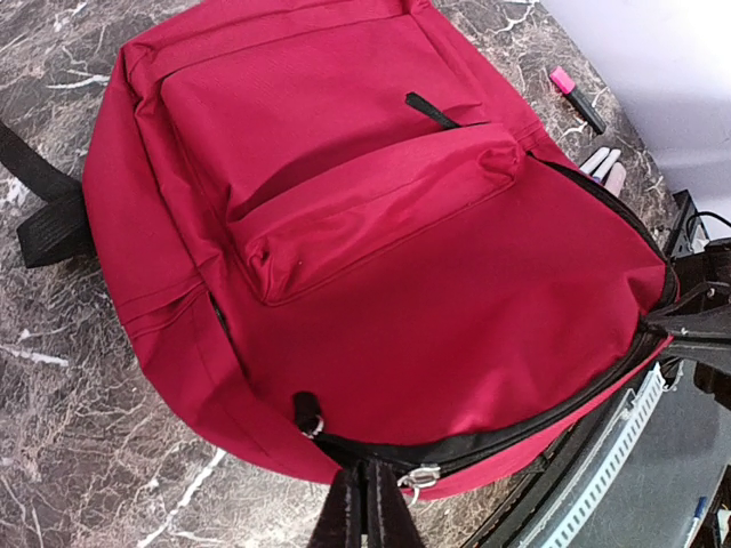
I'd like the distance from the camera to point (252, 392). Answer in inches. 7.6
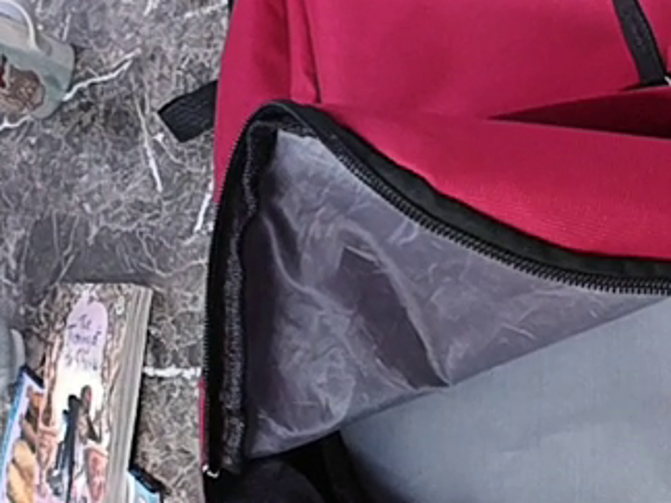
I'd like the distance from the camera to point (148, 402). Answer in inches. 18.0
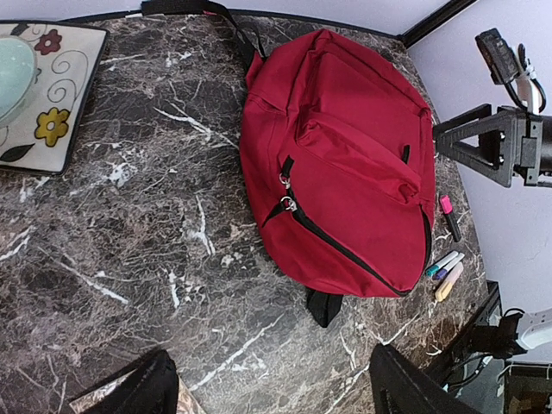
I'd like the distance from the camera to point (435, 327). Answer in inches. 18.8
